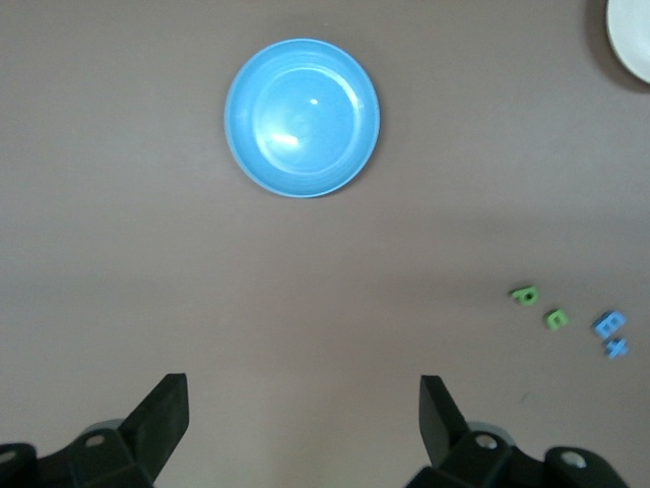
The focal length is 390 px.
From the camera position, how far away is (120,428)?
0.116 meters

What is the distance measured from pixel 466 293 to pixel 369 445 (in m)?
0.282

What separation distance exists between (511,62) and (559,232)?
0.781ft

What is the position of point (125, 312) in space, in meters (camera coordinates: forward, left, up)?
(0.589, 0.305, -0.097)

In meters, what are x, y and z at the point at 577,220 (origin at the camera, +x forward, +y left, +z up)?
(0.542, -0.346, 0.039)

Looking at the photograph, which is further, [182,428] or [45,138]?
[45,138]

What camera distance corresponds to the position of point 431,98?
0.522m

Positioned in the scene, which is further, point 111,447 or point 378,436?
point 378,436

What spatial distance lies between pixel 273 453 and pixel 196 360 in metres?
0.193

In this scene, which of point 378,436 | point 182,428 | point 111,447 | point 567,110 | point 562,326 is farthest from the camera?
point 378,436

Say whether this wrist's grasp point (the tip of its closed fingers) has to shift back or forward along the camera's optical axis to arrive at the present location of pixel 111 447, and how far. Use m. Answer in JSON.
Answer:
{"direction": "back", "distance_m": 0.063}

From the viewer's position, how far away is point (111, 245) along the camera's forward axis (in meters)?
0.572

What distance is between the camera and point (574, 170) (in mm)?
530

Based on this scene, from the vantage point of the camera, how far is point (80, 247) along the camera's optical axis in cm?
57.5

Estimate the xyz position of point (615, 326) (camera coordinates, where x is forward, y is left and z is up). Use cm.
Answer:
(55.5, -41.0, -11.2)

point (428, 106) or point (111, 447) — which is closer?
point (111, 447)

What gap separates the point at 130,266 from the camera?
577 mm

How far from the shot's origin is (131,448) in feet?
0.362

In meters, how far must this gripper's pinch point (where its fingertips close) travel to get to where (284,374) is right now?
0.453

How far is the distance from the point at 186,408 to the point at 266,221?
1.374 feet

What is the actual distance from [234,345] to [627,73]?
65.2 centimetres

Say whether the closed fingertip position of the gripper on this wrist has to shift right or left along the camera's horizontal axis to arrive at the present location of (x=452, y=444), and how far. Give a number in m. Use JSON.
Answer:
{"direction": "right", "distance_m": 0.046}

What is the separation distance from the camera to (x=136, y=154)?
21.58 inches

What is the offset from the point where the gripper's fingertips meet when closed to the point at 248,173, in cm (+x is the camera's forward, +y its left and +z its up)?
(35.7, 9.5, 16.2)

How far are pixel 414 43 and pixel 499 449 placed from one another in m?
0.525

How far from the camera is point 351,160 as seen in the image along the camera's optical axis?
52.4 cm

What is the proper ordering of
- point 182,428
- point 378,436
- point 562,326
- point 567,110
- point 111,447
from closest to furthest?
point 111,447 < point 182,428 < point 567,110 < point 562,326 < point 378,436
